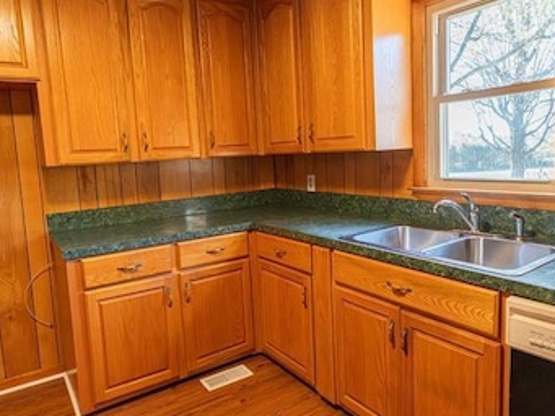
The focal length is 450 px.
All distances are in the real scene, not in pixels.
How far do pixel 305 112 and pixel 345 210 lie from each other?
65 cm

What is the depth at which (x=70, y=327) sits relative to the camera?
221 centimetres

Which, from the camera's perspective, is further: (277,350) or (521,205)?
(277,350)

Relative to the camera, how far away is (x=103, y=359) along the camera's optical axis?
2.22 metres

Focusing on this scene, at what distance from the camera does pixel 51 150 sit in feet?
7.43

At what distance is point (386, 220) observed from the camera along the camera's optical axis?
245 cm

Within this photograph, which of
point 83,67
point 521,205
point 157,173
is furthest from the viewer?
point 157,173

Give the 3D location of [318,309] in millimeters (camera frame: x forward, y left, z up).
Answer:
(2178, -198, -491)

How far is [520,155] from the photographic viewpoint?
1.98 metres

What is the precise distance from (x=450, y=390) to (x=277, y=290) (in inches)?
42.5

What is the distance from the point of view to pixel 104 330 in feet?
7.22

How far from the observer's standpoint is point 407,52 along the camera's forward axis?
89.5 inches

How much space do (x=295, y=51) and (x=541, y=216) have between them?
1539mm

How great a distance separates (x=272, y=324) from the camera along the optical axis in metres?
2.56

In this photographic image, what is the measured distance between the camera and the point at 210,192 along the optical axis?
3.10m

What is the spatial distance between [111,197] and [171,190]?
384 mm

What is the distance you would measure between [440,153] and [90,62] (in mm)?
1886

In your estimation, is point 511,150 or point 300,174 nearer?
point 511,150

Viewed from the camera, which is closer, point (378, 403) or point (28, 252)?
point (378, 403)

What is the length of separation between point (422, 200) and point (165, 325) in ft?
4.89

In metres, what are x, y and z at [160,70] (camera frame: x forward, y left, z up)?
(2.56, 0.67, 0.79)

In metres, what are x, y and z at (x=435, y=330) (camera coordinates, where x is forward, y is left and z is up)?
(1.61, -0.56, -0.44)

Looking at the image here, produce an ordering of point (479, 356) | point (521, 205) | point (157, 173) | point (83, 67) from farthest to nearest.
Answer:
1. point (157, 173)
2. point (83, 67)
3. point (521, 205)
4. point (479, 356)
